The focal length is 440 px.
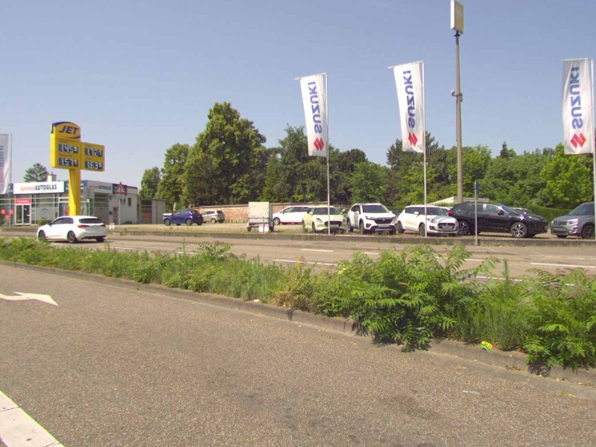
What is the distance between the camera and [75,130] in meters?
34.2

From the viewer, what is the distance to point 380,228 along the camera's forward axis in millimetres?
20958

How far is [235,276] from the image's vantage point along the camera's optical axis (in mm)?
8166

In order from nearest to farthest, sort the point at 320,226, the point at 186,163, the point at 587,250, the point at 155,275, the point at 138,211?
the point at 155,275
the point at 587,250
the point at 320,226
the point at 138,211
the point at 186,163

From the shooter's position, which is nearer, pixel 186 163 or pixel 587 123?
pixel 587 123

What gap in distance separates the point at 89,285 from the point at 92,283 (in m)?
0.10

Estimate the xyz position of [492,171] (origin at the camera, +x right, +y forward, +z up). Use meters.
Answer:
(31.63, 69.90, 8.28)

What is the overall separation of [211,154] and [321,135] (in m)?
48.2

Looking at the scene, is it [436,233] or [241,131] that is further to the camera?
[241,131]

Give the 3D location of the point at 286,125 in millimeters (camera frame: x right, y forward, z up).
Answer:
(-1206, 49254, 10786)

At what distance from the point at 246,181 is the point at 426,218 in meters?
50.2

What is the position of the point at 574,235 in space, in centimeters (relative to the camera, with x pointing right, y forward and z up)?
(1273, 1972, -54)

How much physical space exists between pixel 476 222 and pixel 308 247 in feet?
23.6

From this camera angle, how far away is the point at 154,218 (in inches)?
2746

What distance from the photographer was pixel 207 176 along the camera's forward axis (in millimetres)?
60257

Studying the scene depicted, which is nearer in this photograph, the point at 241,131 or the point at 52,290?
the point at 52,290

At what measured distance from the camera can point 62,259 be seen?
11823 millimetres

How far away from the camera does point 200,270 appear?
9.03 metres

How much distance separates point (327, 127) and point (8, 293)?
51.0 ft

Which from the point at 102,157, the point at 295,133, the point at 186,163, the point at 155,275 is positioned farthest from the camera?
the point at 186,163

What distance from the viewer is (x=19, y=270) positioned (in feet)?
41.4

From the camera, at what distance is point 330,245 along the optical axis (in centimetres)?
1956

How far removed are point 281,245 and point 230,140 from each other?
5085 cm
